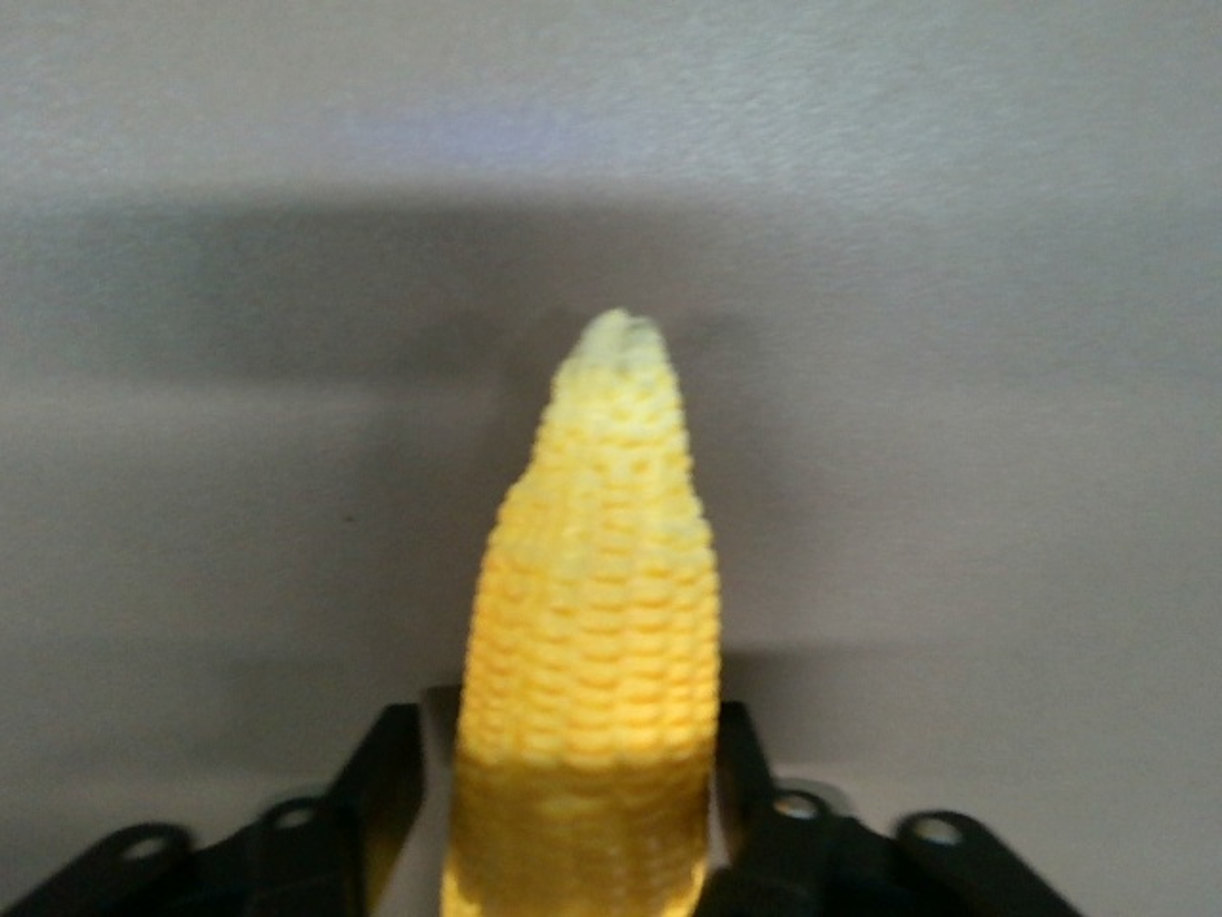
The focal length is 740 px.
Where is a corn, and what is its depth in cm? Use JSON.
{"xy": [587, 721], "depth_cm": 11.7}
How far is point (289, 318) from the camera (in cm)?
12.4
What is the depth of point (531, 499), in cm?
11.9
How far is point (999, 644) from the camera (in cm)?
14.5
